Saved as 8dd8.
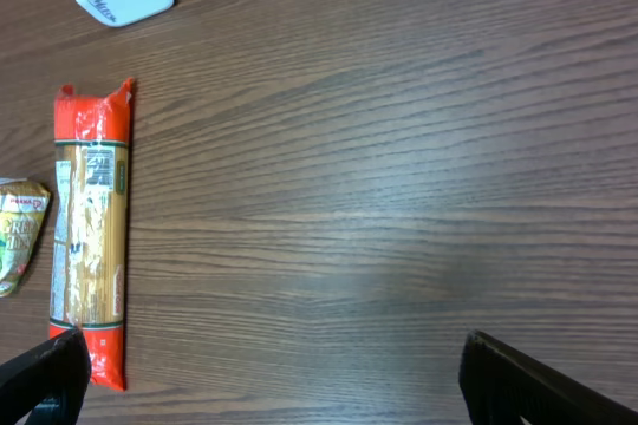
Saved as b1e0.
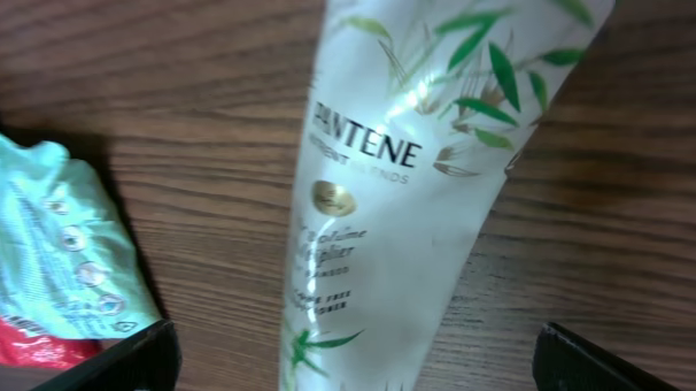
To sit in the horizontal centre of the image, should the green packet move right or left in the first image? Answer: right
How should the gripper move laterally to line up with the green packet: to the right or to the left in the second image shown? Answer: left
